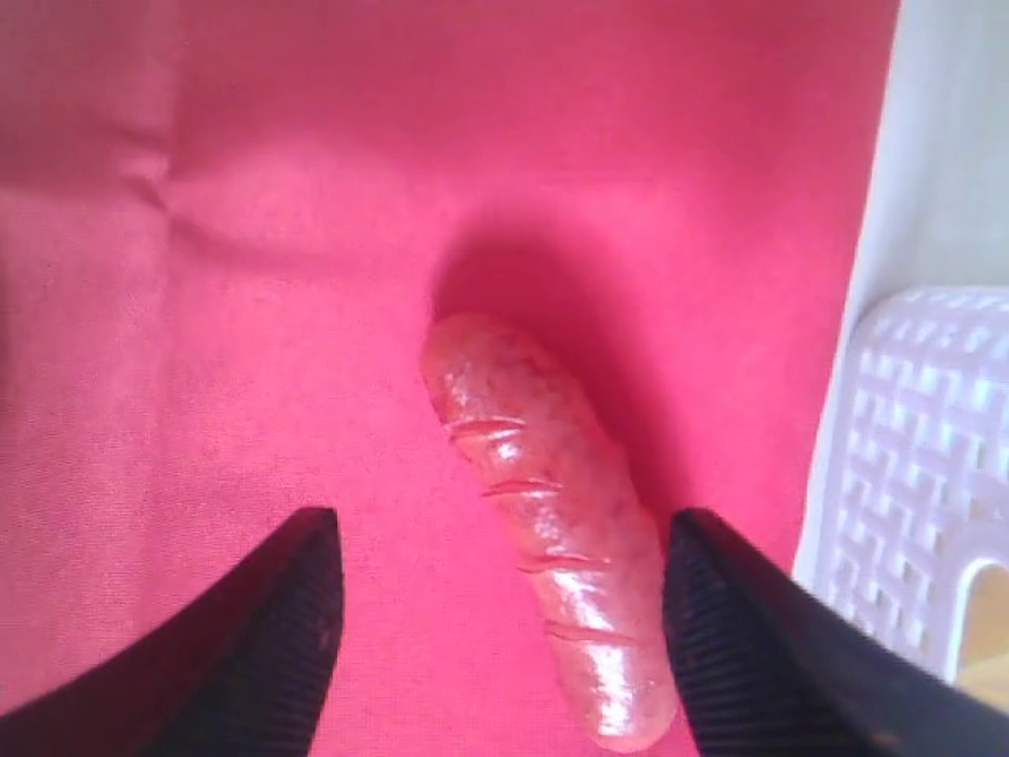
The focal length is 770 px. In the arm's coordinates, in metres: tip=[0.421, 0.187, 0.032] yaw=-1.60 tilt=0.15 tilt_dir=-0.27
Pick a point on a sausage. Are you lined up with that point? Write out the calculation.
Sausage: at (513, 410)
Where the gripper would land: (503, 507)
Offset right in the image ≈ 0.000 m
Offset up in the image ≈ 0.018 m
Image right, in the arm's axes = (cos(yaw), sin(yaw)) = (cos(-1.60), sin(-1.60)) = (-0.029, -1.000)
Image up, in the arm's axes = (-sin(yaw), cos(yaw)) = (1.000, -0.029)
Move = offset right × image right + offset up × image up = 0.000 × (-0.029, -1.000) + 0.018 × (1.000, -0.029) = (0.018, -0.001) m
New position = tip + move = (0.421, 0.187) + (0.018, -0.001) = (0.439, 0.186) m
Distance to move = √(0.018² + (-0.001)²) = 0.018 m
Lined up (within 0.02 m)? 0.018 < 0.02, so yes
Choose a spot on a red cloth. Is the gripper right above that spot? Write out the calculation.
Red cloth: at (249, 188)
Where the gripper would land: (503, 507)
Offset right in the image ≈ -0.050 m
Offset up in the image ≈ 0.056 m
Image right, in the arm's axes = (cos(yaw), sin(yaw)) = (cos(-1.60), sin(-1.60)) = (-0.029, -1.000)
Image up, in the arm's axes = (-sin(yaw), cos(yaw)) = (1.000, -0.029)
Move = offset right × image right + offset up × image up = -0.050 × (-0.029, -1.000) + 0.056 × (1.000, -0.029) = (0.057, 0.048) m
New position = tip + move = (0.421, 0.187) + (0.057, 0.048) = (0.478, 0.235) m
Distance to move = √(0.057² + 0.048²) = 0.075 m
Lined up (within 0.02 m)? 0.075 ≥ 0.02, so no
